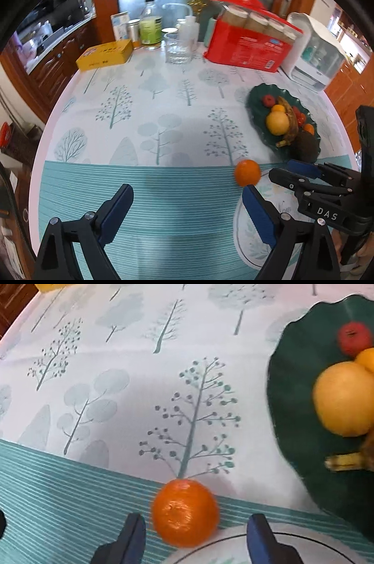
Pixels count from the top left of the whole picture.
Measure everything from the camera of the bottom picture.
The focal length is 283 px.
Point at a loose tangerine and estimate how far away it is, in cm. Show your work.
Position in the image: (184, 512)
Edge pixels: (160, 489), (208, 538)
Size in pixels = √((208 − 160)² + (538 − 489)²) = 69 px
Actual size ≈ 4.5 cm
Distance = focal length × actual size ÷ size in pixels = 283 × 4.5 ÷ 69 = 18.5 cm
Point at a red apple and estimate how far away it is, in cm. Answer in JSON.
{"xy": [355, 338], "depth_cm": 19.9}
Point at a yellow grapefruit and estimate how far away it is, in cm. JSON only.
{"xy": [348, 399], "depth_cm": 16.2}
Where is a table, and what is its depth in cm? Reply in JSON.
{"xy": [112, 351], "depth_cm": 30.8}
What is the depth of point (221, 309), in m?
0.29
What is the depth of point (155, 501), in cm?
18.3
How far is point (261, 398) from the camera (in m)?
0.23
